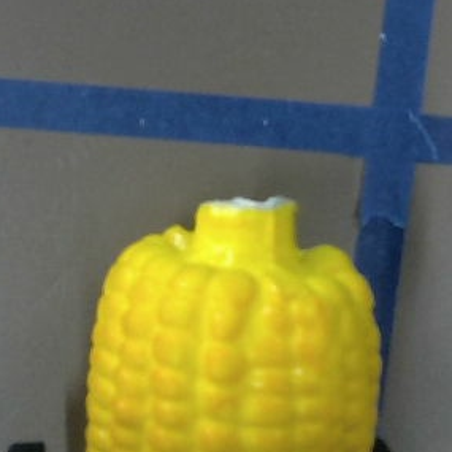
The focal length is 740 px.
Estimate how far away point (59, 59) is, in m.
0.148
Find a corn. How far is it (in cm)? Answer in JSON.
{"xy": [233, 383], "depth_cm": 11.0}
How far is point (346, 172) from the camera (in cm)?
15.1
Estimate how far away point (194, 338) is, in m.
0.112
